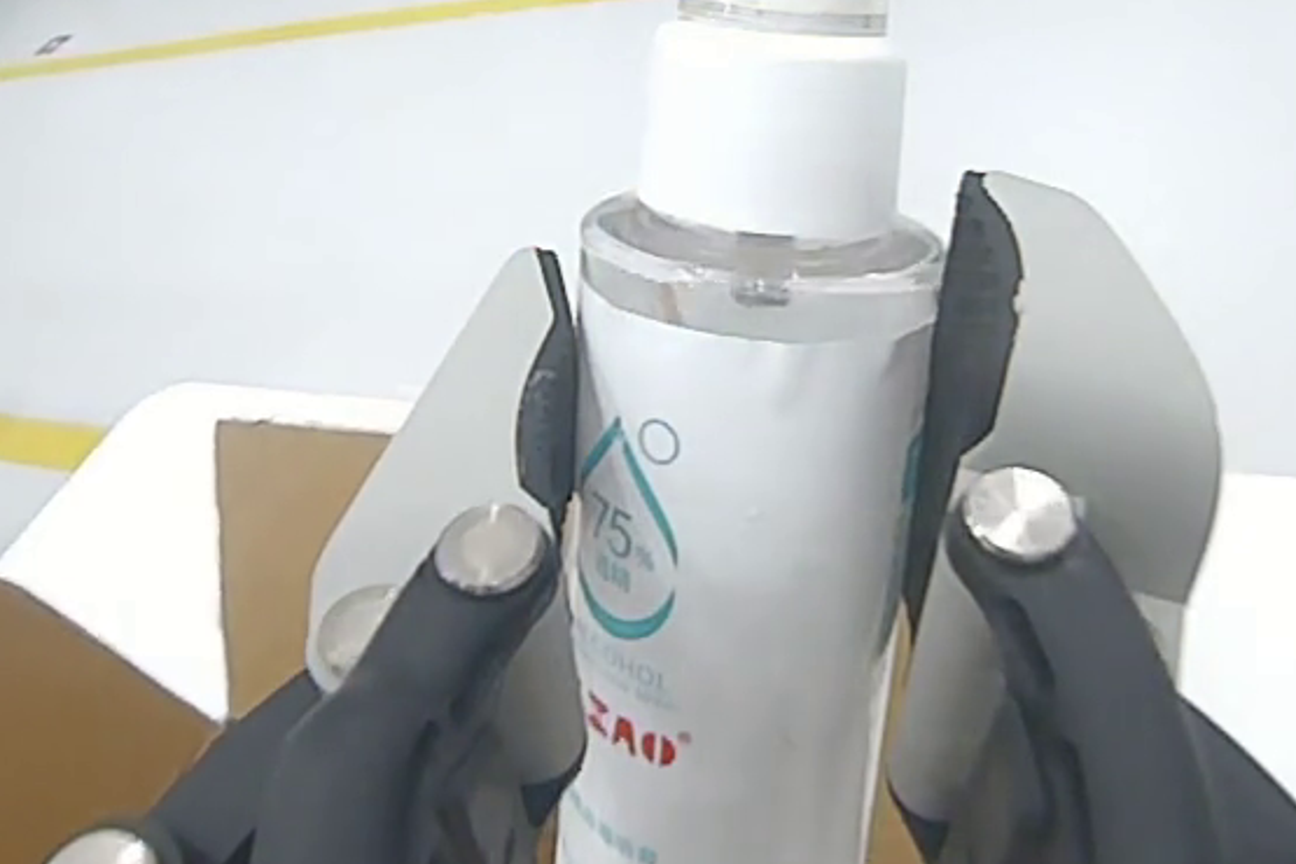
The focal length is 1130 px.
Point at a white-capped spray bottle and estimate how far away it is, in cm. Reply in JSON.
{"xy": [762, 290], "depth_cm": 10.6}
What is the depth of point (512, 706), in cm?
8.4
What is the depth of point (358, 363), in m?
1.909
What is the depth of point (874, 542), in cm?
11.8
